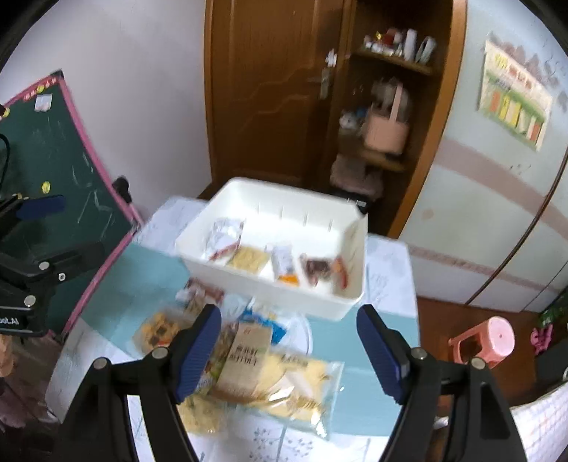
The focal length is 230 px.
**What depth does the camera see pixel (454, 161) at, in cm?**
Approx. 63.7 cm.

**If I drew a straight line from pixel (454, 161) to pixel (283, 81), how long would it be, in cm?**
Approx. 106.1 cm.

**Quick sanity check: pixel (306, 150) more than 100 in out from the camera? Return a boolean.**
False

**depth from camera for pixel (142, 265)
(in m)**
Approx. 0.421 m.

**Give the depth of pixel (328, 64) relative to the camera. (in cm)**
Approx. 103.3 cm.

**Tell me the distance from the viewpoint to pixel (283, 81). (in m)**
Approx. 1.172 m.

